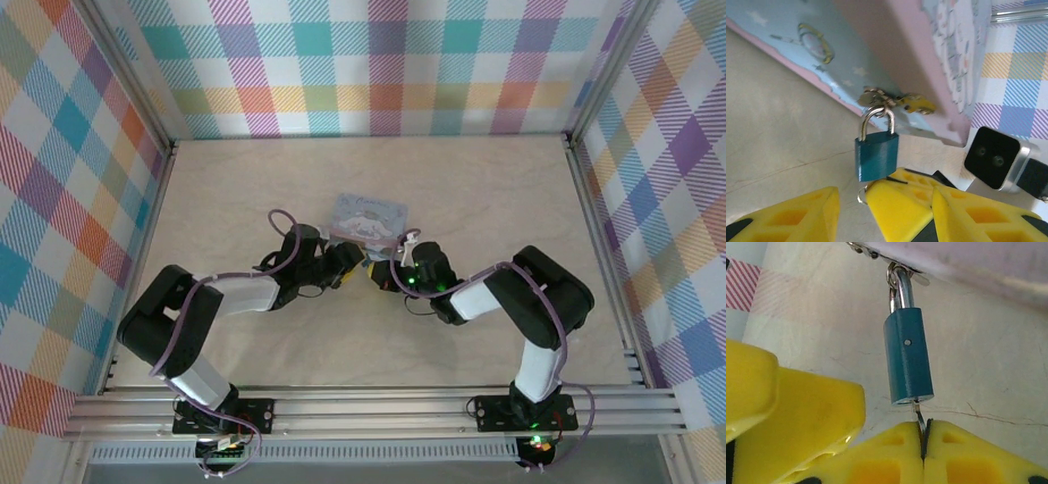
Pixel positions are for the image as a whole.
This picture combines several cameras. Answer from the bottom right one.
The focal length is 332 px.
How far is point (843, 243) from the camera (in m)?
0.288
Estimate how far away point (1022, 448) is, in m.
0.114
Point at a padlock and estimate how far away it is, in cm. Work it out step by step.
Position in the image: (907, 355)
Edges: (885, 336), (924, 332)
Size in pixels = sqrt((924 - 885)^2 + (336 - 332)^2) = 39 px
Physical size ≈ 1.1 cm
Depth = focal length * physical size / size in pixels = 332 * 1.1 / 39 = 9.4 cm
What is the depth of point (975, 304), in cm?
14.7
